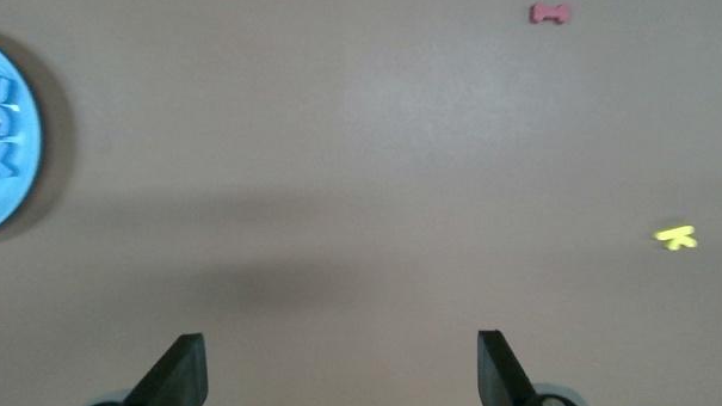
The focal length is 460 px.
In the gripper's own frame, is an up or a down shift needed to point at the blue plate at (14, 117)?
Up.
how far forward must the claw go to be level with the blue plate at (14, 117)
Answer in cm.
Around 24.2 cm.
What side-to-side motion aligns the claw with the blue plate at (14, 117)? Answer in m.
0.295 m to the left.
